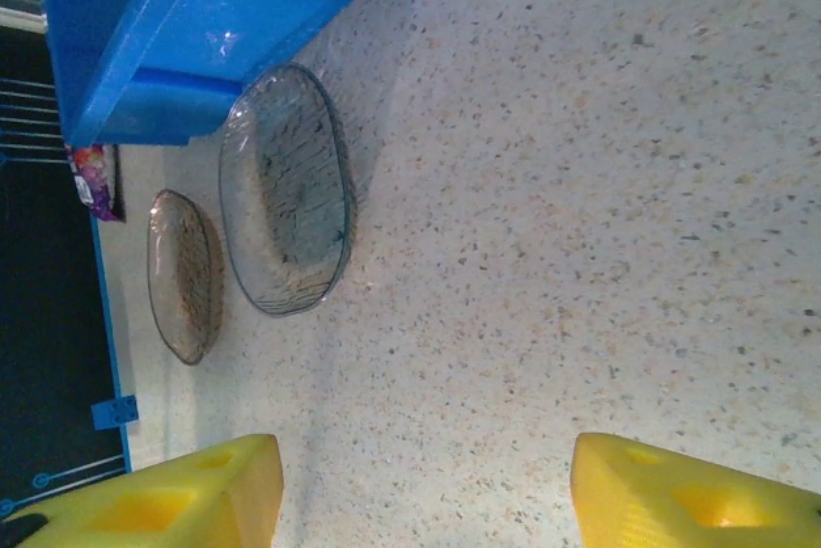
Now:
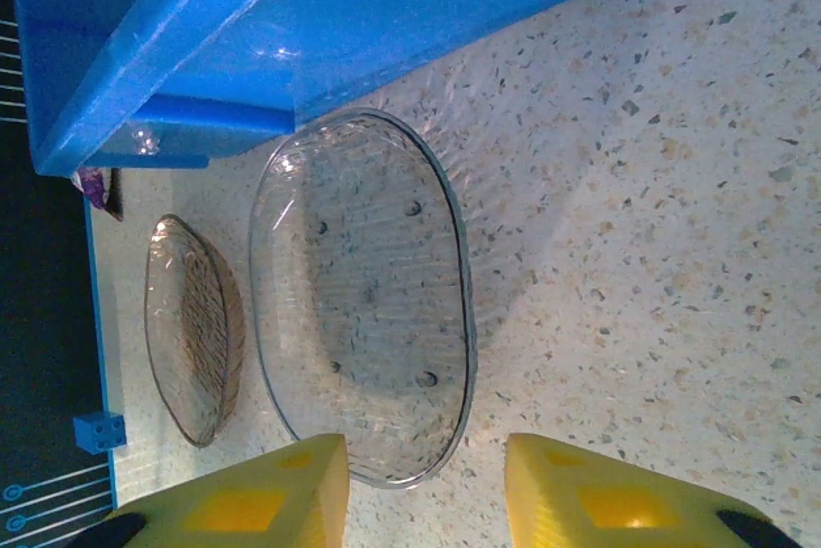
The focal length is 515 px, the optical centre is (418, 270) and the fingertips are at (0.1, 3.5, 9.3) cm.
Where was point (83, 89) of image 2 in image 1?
[102, 58]
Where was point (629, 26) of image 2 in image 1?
out of view
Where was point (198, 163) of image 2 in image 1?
[181, 141]
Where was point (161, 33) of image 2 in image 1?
[147, 4]
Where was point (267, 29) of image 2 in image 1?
[210, 8]
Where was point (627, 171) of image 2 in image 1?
[416, 62]
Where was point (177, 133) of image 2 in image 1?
[163, 104]
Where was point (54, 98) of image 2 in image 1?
[80, 84]
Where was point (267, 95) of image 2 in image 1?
[222, 68]
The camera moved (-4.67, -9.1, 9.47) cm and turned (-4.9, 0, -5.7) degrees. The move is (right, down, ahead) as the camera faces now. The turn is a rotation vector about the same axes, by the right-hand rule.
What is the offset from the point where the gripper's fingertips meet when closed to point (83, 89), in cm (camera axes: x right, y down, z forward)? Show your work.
Same point in image 1: (102, 58)
Lens distortion: small
With the camera's turn undone = (102, 58) rotated by (4.9, 0, 5.7) degrees = (114, -28)
Disparity in y = -28 - 89 = -117 px
Pixels from centre = -28 - 270 = -298 px
Depth = (focal length * move down - pixels from centre * move ahead) / disparity = (515 * (-9.1) - (-298) * 9.47) / (-117) = (-4686.5 - (-2822.06)) / (-117) = -1864.44 / (-117) = 15.9 cm
Right of the camera ~ -10.5 cm
Down from the camera ~ -5.7 cm
From the fingertips = (right, down, depth) - fingertips = (-10.5, -5.7, 15.9) - (0.1, 3.5, 9.3) = (-10.6, -9.2, 6.6) cm
Between the fingers? no
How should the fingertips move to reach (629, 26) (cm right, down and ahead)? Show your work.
Same point in image 1: out of view, so can't triangulate
Depth ~ 13.4 cm
Right of the camera = (x - centre x) * depth / focal length = (629 - 418) * 13.4 / 515 = 5.5 cm
Down from the camera = (y - centre y) * depth / focal length = (26 - 270) * 13.4 / 515 = -6.3 cm
From the fingertips = (right, down, depth) - fingertips = (5.5, -6.3, 13.4) - (0.1, 3.5, 9.3) = (5.4, -9.8, 4.1) cm
Between the fingers? no
